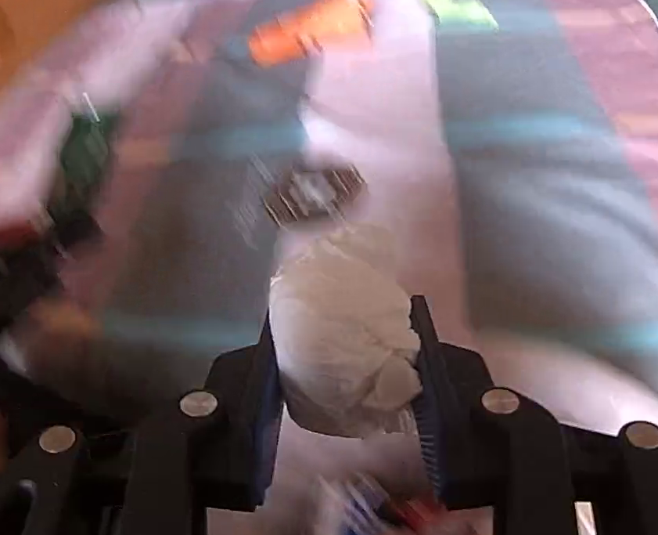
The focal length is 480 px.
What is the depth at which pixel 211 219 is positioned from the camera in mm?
408

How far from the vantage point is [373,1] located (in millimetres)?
588

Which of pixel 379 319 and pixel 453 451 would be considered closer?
pixel 453 451

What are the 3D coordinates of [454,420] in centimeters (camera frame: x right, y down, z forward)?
(2.1, 2.7, 7.9)

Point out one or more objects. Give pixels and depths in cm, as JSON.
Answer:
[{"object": "crumpled white tissue", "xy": [343, 333], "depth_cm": 10.2}, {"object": "orange wrapper", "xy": [312, 31], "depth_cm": 50.9}, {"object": "green scrap", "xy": [446, 0], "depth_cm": 52.9}]

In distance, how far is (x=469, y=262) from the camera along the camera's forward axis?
0.33m

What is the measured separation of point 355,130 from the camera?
434 mm

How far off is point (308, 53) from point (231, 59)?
0.364ft

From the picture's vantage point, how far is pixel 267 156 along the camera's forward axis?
439mm

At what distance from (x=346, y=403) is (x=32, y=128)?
711 mm

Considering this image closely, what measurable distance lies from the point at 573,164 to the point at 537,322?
148 millimetres

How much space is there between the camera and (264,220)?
0.39 meters

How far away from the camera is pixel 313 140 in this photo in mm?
439

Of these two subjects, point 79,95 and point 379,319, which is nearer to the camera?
point 379,319

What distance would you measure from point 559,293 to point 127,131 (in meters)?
0.49

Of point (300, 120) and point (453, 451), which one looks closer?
point (453, 451)

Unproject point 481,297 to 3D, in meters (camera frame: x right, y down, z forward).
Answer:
(0.101, 0.022, 0.309)

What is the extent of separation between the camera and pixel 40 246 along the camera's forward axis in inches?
8.82
